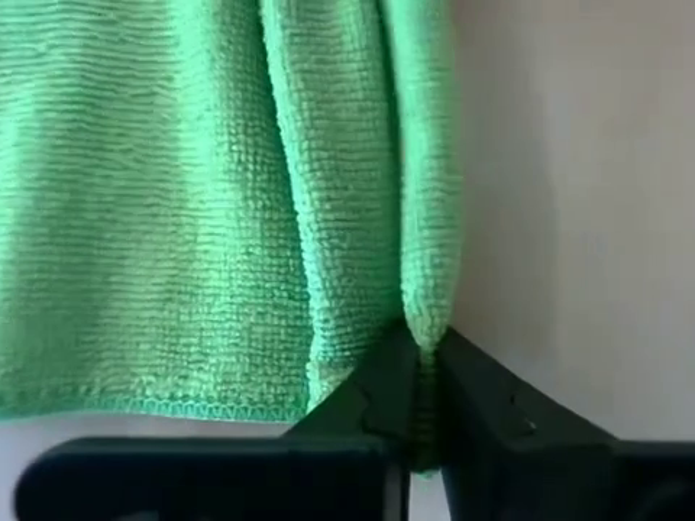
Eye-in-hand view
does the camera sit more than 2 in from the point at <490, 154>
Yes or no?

yes

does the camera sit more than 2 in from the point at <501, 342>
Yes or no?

yes

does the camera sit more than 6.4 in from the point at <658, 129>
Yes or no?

no

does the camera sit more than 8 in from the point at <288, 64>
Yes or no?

no

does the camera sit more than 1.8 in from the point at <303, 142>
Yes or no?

yes

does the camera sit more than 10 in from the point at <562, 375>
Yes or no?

no

